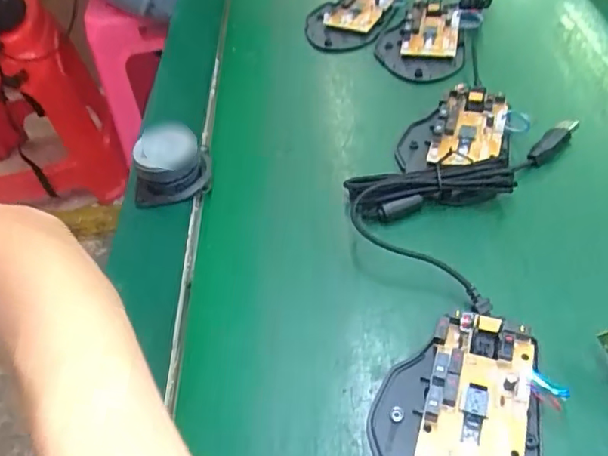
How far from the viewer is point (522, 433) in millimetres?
241

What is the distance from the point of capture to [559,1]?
52.6cm

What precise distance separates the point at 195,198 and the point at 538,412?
0.232 metres

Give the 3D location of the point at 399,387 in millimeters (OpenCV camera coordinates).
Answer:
(45, 76, 265)

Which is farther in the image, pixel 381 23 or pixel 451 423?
pixel 381 23

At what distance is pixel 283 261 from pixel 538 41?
44.2 cm

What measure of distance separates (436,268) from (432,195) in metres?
0.060

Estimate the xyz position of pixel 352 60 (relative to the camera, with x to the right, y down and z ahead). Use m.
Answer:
(0.041, -0.141, 0.460)

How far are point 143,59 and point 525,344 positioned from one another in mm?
989

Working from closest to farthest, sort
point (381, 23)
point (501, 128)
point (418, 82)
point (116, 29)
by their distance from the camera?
point (501, 128) < point (418, 82) < point (381, 23) < point (116, 29)

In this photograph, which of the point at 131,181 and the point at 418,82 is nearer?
the point at 131,181

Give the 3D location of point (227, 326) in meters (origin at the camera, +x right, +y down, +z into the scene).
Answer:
(-0.117, 0.150, 0.853)

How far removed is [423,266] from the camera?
0.969 ft

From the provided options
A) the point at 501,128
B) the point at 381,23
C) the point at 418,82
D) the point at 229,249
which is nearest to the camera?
the point at 501,128

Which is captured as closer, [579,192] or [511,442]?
[511,442]

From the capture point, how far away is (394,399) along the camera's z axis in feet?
0.861

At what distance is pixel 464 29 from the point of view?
1.478ft

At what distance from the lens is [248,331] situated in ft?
2.702

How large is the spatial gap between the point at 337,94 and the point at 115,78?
2.733ft

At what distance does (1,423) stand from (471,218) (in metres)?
1.032

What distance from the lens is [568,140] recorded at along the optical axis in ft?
1.166

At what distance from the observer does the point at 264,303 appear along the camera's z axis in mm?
806

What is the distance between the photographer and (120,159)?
128.8cm
